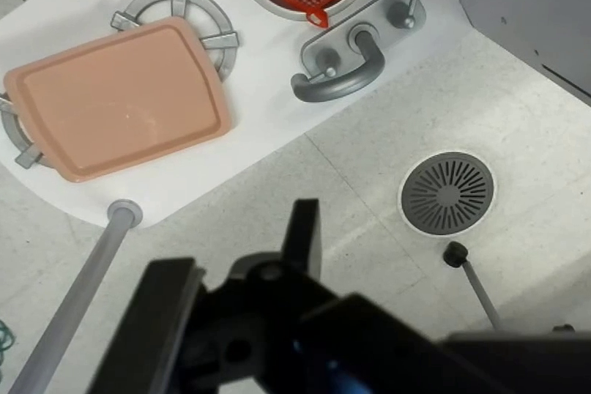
(1) need width of the pink tray
[1] 15 cm [2] 32 cm [3] 7 cm [4] 3 cm
Solution: [1]
(2) How far away from the viewer does the pink tray sit?
[1] 29 cm [2] 62 cm
Solution: [2]
(3) closer to camera: the grey faucet or the round floor drain?
[1] the grey faucet [2] the round floor drain
Solution: [1]
